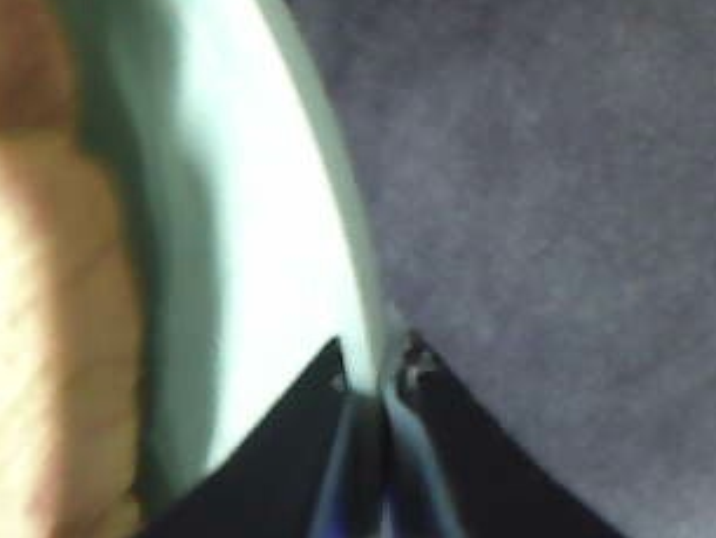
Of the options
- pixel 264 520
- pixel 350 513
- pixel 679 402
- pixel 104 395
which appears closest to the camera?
pixel 264 520

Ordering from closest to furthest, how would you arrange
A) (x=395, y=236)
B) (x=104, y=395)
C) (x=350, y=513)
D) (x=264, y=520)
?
(x=264, y=520)
(x=350, y=513)
(x=104, y=395)
(x=395, y=236)

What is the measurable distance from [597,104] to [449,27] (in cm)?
4.8

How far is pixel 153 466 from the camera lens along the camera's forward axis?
0.572 feet

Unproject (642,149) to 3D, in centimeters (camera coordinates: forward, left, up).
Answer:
(25.3, -6.9, 2.9)

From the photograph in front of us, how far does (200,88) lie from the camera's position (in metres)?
0.149

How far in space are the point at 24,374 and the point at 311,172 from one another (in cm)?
6.2

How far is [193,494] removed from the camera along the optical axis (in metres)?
0.094

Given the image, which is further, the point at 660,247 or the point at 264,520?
the point at 660,247

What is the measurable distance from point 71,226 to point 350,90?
0.513ft

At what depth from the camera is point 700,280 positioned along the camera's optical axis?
0.244 metres

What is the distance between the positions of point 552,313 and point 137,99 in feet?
0.438

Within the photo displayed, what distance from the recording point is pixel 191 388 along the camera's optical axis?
0.168 m

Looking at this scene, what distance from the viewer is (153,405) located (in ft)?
0.569

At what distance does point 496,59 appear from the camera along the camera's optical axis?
0.902ft

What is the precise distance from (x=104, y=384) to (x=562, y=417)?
0.428 feet

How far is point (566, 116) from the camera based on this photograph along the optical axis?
0.263 metres

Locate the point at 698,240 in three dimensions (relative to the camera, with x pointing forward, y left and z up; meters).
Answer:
(0.245, -0.079, 0.007)

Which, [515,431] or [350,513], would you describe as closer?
[350,513]

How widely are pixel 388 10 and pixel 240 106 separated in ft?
0.517

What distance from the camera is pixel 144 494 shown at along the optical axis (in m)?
0.176

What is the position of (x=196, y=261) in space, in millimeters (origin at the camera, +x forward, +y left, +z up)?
(161, 25, 1)

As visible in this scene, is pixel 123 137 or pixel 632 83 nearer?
pixel 123 137
